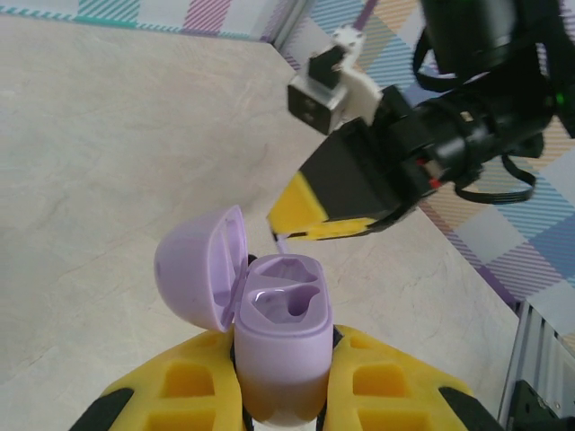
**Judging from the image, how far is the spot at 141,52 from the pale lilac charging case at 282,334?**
53.1 centimeters

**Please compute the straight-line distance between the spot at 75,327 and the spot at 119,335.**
3.1 centimeters

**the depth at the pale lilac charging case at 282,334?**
6.2 centimeters

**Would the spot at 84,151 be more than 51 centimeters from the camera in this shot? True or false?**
False

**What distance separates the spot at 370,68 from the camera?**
70.7 centimeters

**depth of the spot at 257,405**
6.6 centimeters

